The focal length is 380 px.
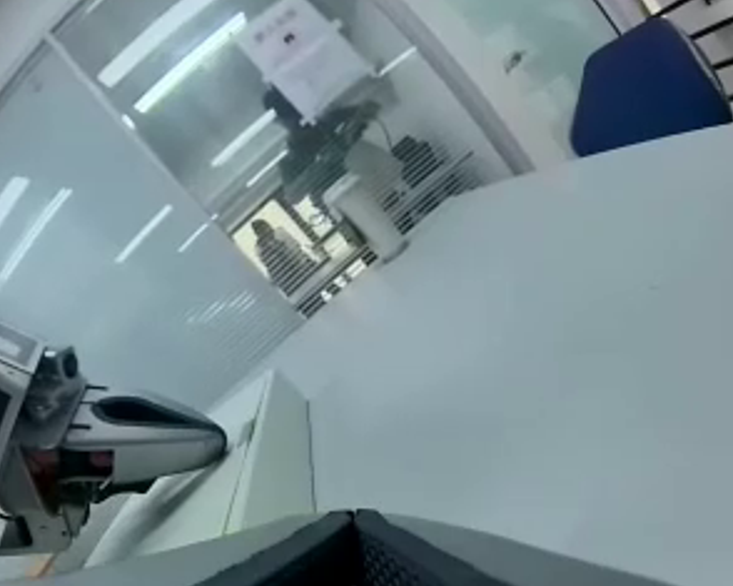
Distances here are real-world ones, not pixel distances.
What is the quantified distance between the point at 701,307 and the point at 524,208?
31.2 cm

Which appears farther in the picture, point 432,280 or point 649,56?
point 649,56

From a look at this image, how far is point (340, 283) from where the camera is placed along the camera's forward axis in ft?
4.704

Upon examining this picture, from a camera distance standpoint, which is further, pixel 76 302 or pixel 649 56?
pixel 76 302

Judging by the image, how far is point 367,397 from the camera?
0.312m

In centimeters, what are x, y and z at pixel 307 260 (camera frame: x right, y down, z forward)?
(-21.8, -12.3, 140.3)

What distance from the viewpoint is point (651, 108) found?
65.8 centimetres

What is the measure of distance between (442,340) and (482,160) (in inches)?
52.65

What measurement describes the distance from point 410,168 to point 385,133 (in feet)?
0.528

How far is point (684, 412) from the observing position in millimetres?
107

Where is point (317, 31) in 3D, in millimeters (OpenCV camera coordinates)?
(-176, -992, 1284)

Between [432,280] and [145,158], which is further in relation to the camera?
[145,158]

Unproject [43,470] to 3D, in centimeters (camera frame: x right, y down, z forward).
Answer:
(-18.5, 9.8, 16.1)

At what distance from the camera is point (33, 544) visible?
0.162 m

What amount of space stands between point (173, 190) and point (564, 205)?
1.355 metres

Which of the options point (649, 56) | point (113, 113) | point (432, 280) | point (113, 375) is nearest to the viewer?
point (432, 280)

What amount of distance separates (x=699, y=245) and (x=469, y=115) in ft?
4.722

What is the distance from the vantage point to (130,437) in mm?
194

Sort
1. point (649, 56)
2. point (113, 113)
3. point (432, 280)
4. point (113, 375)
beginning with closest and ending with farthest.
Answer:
point (432, 280) < point (649, 56) < point (113, 113) < point (113, 375)

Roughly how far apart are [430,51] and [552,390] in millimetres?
1534

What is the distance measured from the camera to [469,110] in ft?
4.613

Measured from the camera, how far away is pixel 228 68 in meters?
1.266

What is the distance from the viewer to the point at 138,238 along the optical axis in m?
1.306
